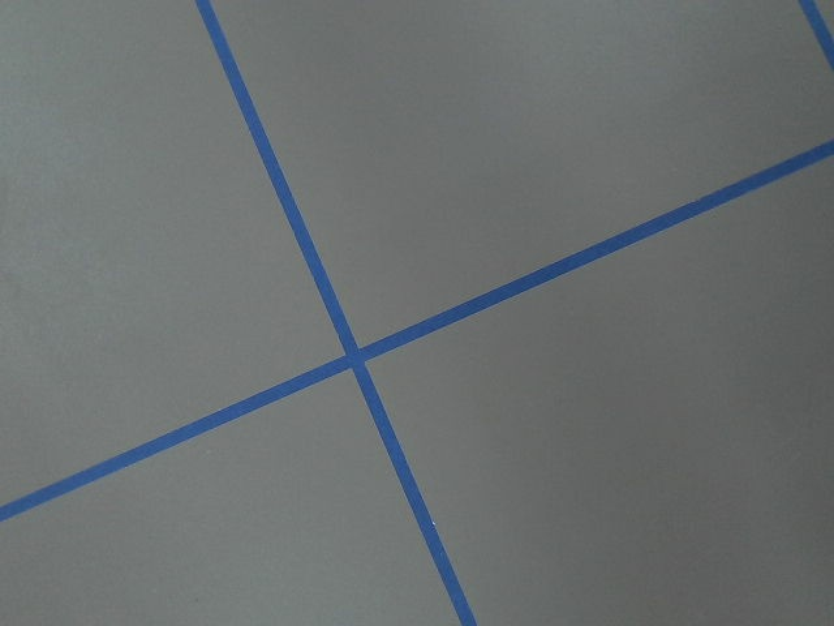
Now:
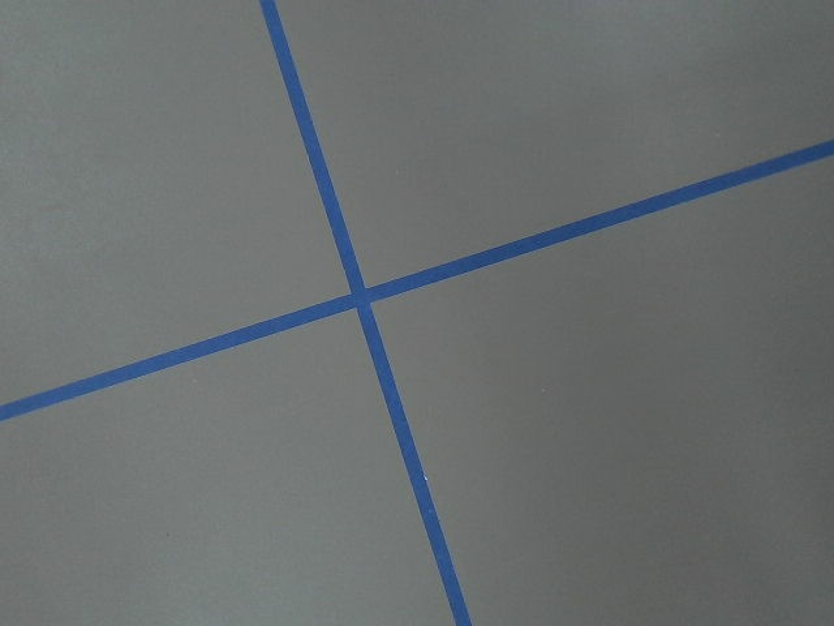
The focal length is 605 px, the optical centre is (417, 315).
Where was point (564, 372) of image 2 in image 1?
[554, 408]
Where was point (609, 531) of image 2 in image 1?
[614, 556]
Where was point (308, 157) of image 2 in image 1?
[293, 232]
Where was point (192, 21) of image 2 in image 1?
[175, 121]
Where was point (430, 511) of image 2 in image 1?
[441, 554]
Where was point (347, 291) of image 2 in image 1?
[341, 353]
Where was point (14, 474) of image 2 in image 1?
[48, 556]
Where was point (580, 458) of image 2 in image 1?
[578, 488]
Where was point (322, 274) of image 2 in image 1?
[317, 339]
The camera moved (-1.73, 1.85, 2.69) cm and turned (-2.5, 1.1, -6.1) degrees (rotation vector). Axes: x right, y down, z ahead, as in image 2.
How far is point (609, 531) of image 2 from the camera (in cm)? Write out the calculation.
Same point in image 1: (614, 556)
Lens distortion: small
Corrected for the turn = (614, 556) rotated by (2.5, -1.1, 6.1) degrees = (573, 543)
Disparity in x = 573 − 609 = -36 px
Pixels from centre = 573 − 417 = 156 px
Depth = (focal length × move right − pixels from centre × move ahead) / disparity = (605 × (-1.73) − 156 × 2.69) / (-36) = (-1046.65 − 419.64) / (-36) = -1466.29 / (-36) = 40.7 cm
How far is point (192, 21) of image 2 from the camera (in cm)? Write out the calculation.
Same point in image 1: (175, 121)
Lens distortion: small
Corrected for the turn = (175, 121) rotated by (2.5, -1.1, 6.1) degrees = (181, 64)
Disparity in y = 64 − 21 = 43 px
Pixels from centre = 64 − 315 = -251 px
Depth = (focal length × move down − pixels from centre × move ahead) / disparity = (605 × 1.85 − (-251) × 2.69) / 43 = (1119.25 − (-675.19)) / 43 = 1794.44 / 43 = 41.7 cm
